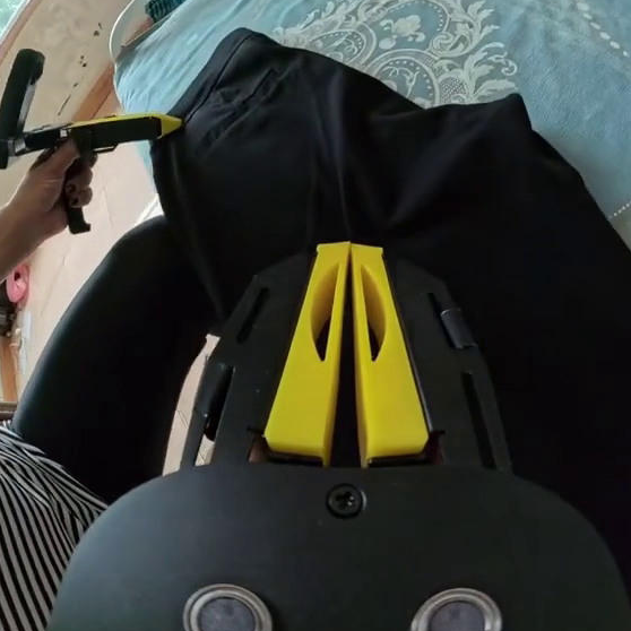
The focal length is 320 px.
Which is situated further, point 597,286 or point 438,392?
point 597,286

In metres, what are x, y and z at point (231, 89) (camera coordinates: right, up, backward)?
(-0.098, 0.236, -0.281)

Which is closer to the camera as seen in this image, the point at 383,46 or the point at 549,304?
the point at 549,304

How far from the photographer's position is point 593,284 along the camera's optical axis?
0.472 feet

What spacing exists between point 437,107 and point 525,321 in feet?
0.538

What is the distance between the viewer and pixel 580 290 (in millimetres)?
148

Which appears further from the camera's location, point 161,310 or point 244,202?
point 161,310

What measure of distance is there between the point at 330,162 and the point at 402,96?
0.088m

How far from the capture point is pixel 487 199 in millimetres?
171

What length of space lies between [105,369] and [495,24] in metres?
0.528

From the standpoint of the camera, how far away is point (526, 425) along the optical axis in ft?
0.536

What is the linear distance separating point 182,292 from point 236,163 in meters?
0.156

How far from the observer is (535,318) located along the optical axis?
0.535 ft

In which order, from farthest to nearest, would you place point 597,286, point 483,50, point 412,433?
1. point 483,50
2. point 597,286
3. point 412,433

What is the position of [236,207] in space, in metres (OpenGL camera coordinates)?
(-0.071, 0.093, -0.266)

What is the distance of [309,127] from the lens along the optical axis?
0.242 meters

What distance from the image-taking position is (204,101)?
0.295 m

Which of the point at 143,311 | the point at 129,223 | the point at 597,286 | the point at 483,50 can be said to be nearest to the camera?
the point at 597,286

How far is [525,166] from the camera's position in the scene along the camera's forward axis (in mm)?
154

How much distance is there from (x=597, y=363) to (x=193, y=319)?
15.00 inches

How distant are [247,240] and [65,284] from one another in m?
2.201

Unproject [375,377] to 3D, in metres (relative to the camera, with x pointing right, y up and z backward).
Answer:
(0.014, -0.015, -0.076)

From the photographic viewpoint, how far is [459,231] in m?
0.183
